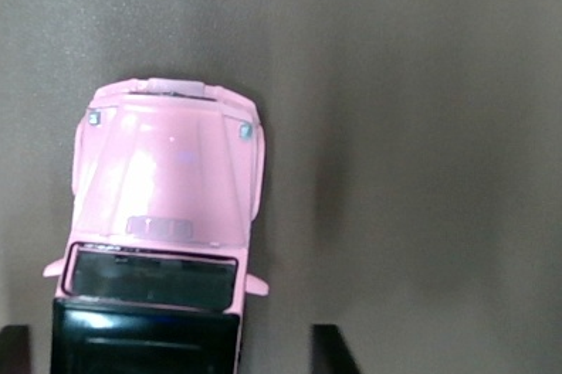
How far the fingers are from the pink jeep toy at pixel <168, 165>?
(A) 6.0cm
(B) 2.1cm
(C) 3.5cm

A

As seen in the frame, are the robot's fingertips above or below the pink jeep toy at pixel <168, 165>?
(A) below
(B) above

A

